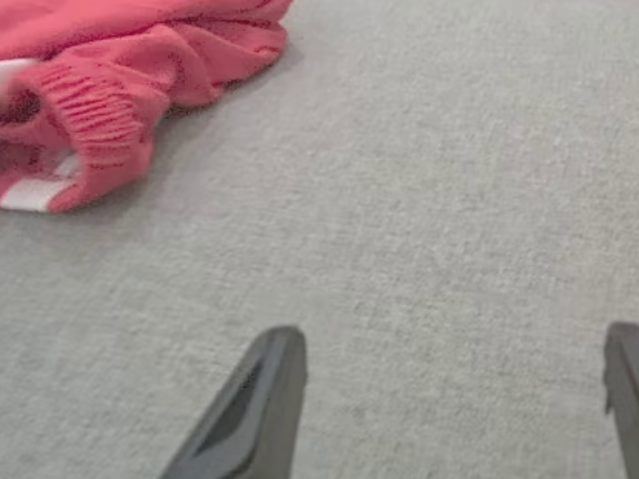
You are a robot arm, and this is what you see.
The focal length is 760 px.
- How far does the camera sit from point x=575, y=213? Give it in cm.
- Approximately 22.0 cm.
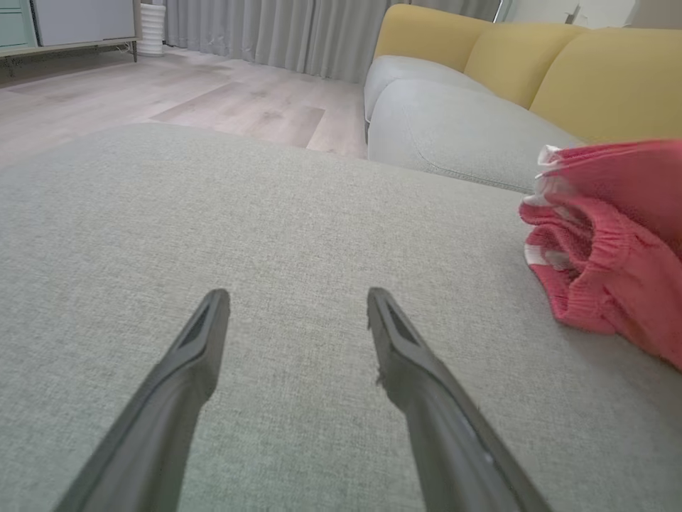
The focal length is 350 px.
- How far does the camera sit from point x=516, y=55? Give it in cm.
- Approximately 174.9 cm.
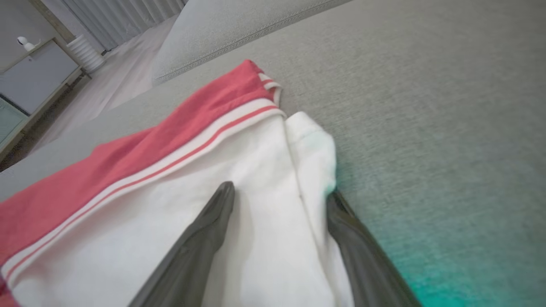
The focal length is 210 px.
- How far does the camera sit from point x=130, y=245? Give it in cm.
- Approximately 11.7 cm.
